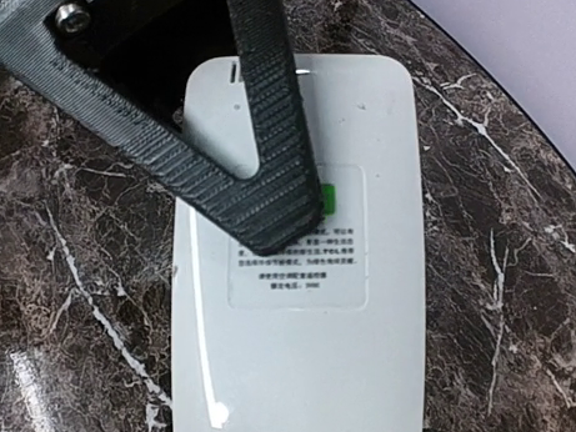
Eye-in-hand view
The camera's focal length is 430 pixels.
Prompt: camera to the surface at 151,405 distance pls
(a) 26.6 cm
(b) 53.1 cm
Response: (a) 26.6 cm

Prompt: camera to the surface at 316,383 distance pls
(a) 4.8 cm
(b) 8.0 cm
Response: (b) 8.0 cm

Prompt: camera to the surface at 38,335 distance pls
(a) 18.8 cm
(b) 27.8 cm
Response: (b) 27.8 cm

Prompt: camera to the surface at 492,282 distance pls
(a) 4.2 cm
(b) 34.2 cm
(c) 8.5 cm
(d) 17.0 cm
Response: (b) 34.2 cm

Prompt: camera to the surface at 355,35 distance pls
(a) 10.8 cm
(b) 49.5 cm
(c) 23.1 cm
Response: (b) 49.5 cm

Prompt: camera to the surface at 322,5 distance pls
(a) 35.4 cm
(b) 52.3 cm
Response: (b) 52.3 cm

